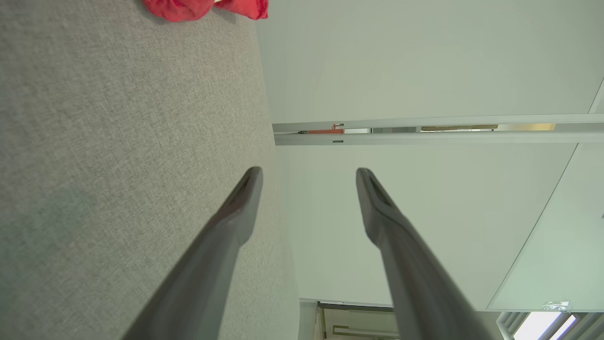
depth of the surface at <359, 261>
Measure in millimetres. approx. 1013 mm
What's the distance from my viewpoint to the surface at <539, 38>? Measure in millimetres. approx. 555 mm
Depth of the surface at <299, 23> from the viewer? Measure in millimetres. approx. 633 mm
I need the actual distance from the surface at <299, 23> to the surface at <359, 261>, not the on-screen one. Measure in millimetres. approx. 942 mm
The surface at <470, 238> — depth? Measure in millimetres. approx. 878 mm
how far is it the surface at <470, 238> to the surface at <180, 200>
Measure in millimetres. approx. 1058 mm
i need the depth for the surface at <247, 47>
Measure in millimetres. approx. 326 mm
